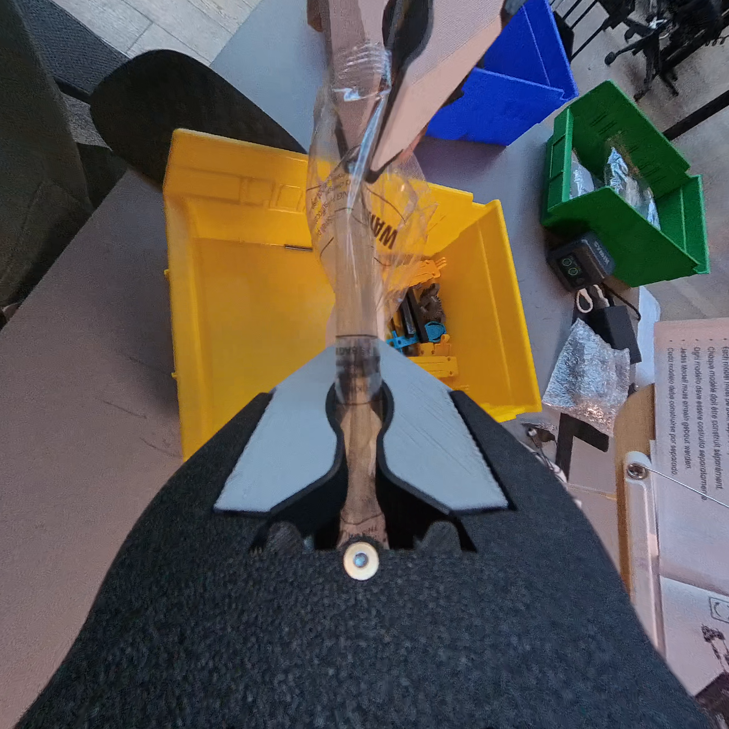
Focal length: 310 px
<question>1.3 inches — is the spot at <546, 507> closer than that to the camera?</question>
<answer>No.</answer>
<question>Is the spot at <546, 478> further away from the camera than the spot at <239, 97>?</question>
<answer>No.</answer>
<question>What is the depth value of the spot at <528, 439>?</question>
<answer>~16.2 inches.</answer>
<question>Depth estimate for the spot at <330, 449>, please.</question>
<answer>~3.0 inches.</answer>
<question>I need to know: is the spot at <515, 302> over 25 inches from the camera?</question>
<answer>No.</answer>
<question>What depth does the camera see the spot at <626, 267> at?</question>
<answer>~21.2 inches.</answer>
